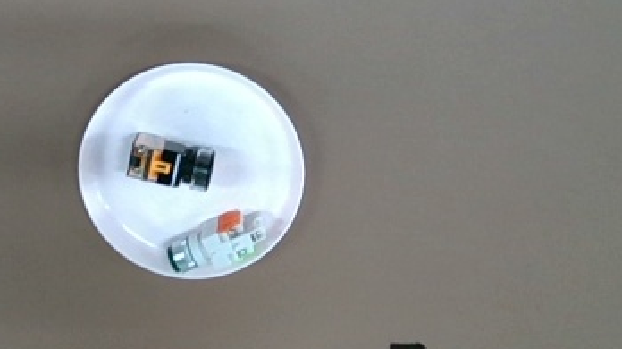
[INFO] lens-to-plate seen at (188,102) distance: 57 cm
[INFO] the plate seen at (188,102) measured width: 18 cm
